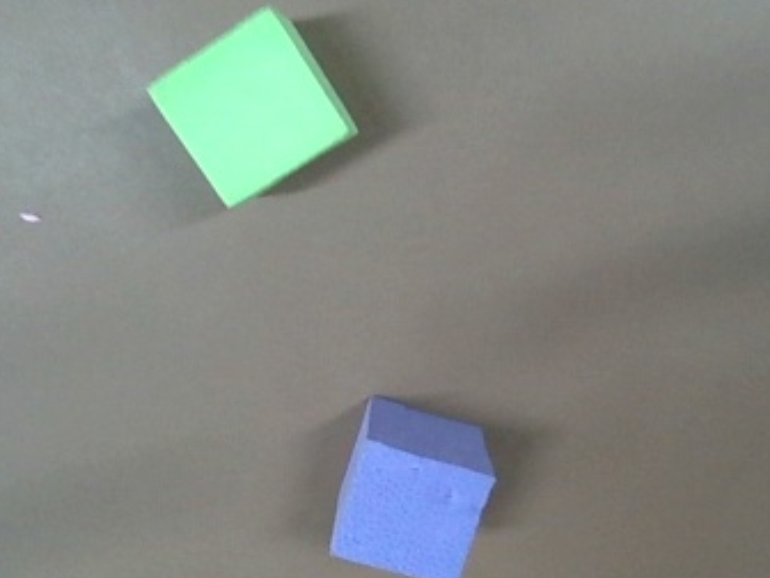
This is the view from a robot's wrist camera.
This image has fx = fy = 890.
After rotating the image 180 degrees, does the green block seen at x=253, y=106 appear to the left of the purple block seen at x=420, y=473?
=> No
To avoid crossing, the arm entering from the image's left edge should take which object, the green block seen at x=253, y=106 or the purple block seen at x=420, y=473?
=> The green block
